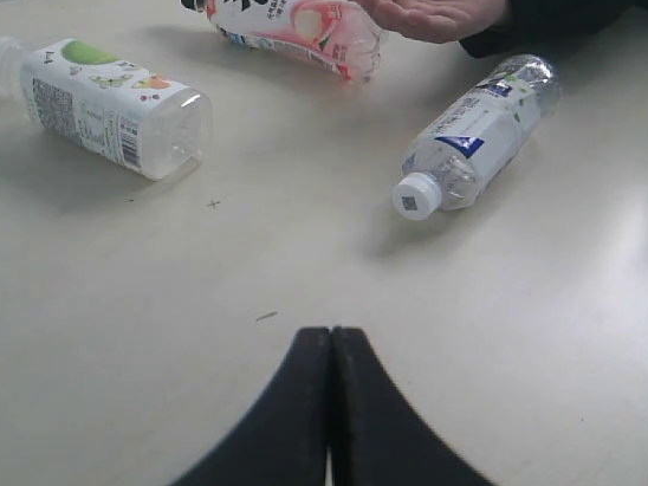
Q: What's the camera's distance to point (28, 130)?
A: Looks like 44.8 cm.
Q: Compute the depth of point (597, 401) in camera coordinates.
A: About 33.0 cm from the camera.
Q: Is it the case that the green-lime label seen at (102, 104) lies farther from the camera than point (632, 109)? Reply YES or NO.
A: NO.
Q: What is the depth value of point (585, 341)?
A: Around 36.0 cm.
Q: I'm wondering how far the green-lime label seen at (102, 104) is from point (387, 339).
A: Somewhere around 24.2 cm.
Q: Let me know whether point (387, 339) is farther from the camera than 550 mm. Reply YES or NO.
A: NO.
